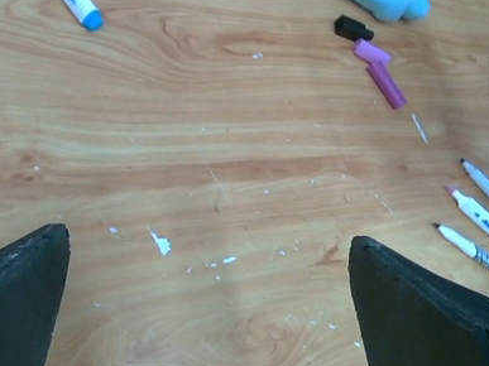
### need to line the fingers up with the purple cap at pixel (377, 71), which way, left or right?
right

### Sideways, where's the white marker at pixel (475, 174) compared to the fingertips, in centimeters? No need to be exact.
22 to the right

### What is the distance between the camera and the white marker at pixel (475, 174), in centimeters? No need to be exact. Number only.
41

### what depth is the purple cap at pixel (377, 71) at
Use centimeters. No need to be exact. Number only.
40

